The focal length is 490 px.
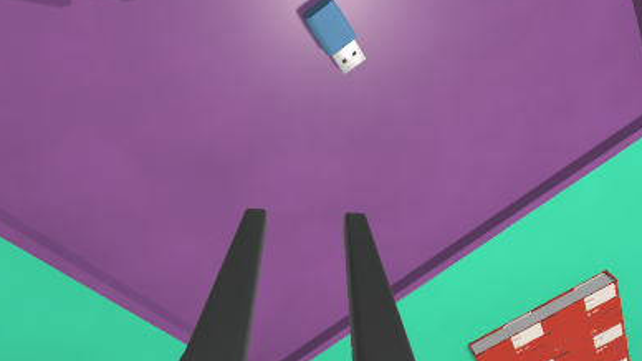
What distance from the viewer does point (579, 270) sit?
0.37 meters

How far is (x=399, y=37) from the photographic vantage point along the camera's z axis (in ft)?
0.74

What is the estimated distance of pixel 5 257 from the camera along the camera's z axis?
23.6 cm

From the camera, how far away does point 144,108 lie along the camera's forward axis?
0.690 ft

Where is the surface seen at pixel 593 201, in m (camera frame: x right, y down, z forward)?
(0.177, 0.013, 0.330)

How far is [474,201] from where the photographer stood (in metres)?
0.30

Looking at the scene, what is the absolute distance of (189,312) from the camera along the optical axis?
11.20 inches

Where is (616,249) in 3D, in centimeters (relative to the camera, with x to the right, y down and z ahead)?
(21.4, 4.9, 36.7)

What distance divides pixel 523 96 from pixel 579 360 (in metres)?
0.27

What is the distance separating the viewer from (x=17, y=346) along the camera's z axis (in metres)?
0.27

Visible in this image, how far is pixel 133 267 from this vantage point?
25.6 centimetres
